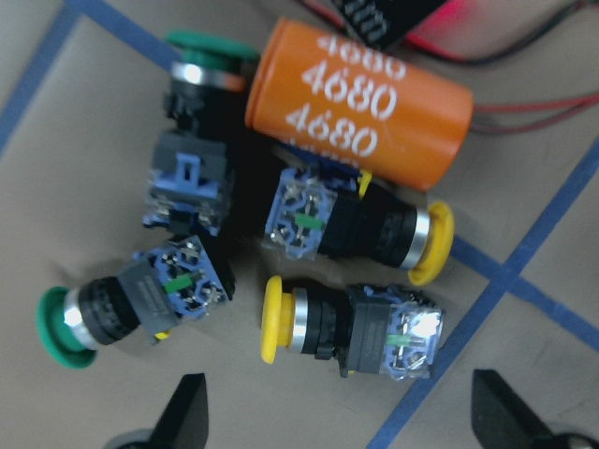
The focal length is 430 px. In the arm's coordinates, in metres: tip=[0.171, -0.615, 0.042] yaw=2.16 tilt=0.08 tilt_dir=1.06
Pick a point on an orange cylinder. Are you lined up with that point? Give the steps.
Orange cylinder: pixel (329, 95)
Going straight down, the gripper lands at: (328, 346)
Offset right in the image ≈ -0.002 m
Offset up in the image ≈ 0.103 m
Image right, in the arm's axes = (cos(yaw), sin(yaw)) = (cos(2.16), sin(2.16)) = (-0.556, 0.831)
Image up, in the arm's axes = (-sin(yaw), cos(yaw)) = (-0.831, -0.556)
Move = offset right × image right + offset up × image up = -0.002 × (-0.556, 0.831) + 0.103 × (-0.831, -0.556) = (-0.084, -0.059) m
Goal = tip + move = (0.171, -0.615) + (-0.084, -0.059) = (0.087, -0.674) m
Length of the move = √((-0.084)² + (-0.059)²) = 0.103 m
Lined up (within 0.02 m)? 0.103 ≥ 0.02, so no
